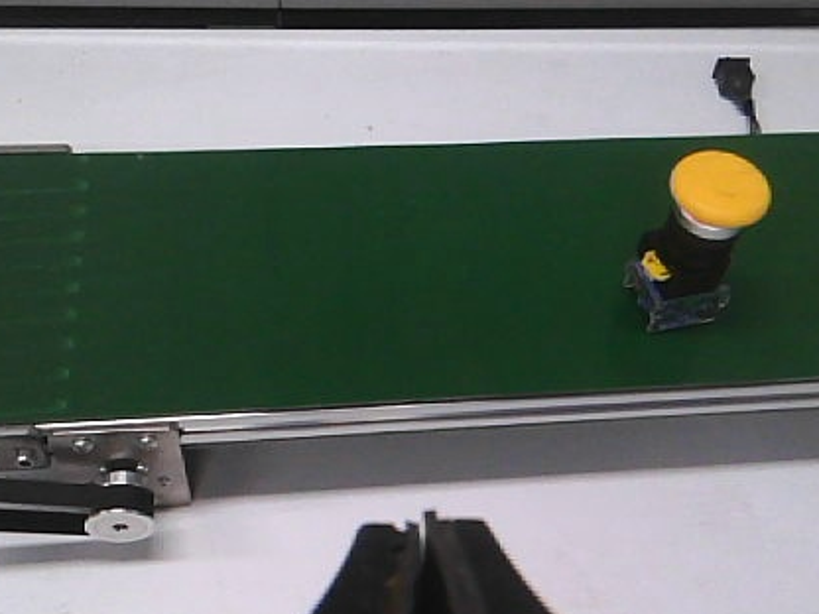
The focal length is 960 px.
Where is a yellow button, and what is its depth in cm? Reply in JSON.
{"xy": [719, 189], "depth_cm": 37.6}
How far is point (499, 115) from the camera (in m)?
0.59
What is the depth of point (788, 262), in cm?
44.3
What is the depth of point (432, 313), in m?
0.41
